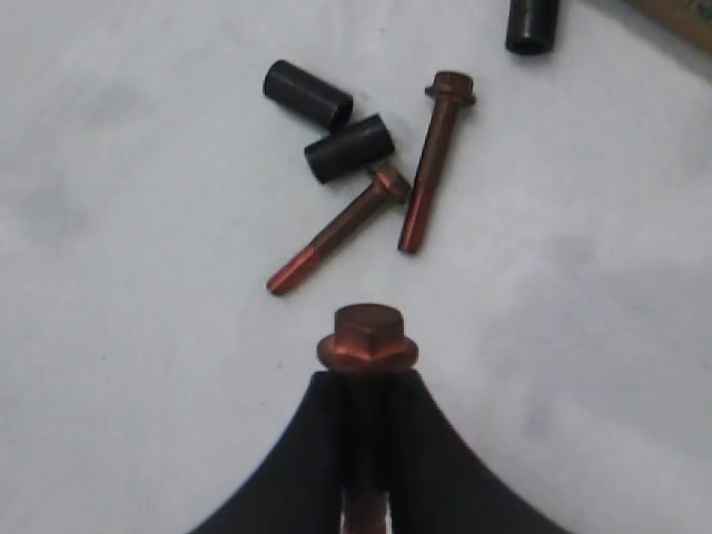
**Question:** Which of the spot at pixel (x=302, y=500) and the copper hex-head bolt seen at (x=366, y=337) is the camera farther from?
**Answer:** The copper hex-head bolt seen at (x=366, y=337)

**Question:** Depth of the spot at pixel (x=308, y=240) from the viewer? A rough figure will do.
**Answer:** About 23 cm

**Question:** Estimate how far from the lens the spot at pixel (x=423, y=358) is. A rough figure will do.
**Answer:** About 22 cm

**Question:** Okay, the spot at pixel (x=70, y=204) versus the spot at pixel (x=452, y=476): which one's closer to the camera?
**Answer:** The spot at pixel (x=452, y=476)

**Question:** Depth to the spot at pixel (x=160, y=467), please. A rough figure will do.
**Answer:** About 24 cm

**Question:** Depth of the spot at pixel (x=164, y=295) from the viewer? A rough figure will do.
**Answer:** About 24 cm

